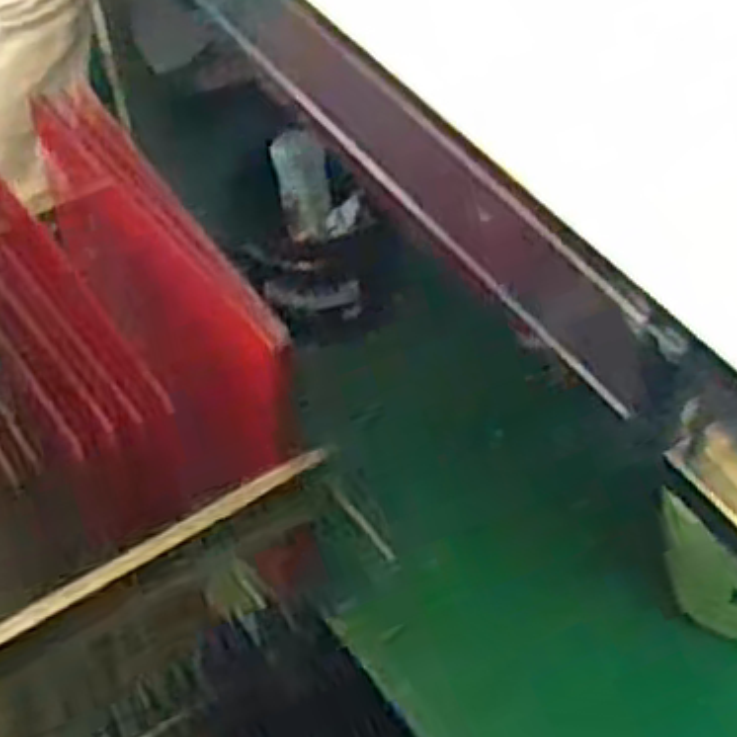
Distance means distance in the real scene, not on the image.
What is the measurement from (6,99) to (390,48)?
2.598 feet

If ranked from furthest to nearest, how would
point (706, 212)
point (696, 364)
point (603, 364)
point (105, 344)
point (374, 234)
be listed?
1. point (374, 234)
2. point (105, 344)
3. point (603, 364)
4. point (696, 364)
5. point (706, 212)

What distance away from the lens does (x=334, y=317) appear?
1581 mm

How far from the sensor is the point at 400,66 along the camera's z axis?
2.611 feet

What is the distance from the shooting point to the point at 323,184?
152.8 cm

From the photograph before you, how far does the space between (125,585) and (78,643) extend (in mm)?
63

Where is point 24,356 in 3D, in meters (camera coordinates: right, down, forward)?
(-0.300, -0.010, 1.148)

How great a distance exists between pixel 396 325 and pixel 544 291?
72.8 cm

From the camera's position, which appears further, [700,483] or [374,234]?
[374,234]

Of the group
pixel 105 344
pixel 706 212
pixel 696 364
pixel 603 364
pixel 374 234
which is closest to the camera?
pixel 706 212

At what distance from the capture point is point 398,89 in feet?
2.693

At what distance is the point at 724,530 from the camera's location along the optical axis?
75.3cm

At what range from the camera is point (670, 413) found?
0.743 meters

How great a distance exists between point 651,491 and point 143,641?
531mm

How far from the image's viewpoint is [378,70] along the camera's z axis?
32.28 inches

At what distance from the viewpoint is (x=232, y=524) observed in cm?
116.9

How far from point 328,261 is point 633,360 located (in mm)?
850

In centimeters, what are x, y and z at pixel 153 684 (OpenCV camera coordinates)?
(-18.1, 26.6, 111.2)

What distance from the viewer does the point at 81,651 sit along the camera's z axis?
1140mm

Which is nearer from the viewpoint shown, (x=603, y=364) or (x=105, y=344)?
(x=603, y=364)

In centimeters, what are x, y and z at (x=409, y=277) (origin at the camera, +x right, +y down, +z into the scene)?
(4.7, -10.2, 148.1)

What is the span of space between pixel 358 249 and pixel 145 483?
19.58 inches

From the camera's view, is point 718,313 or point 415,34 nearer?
point 718,313
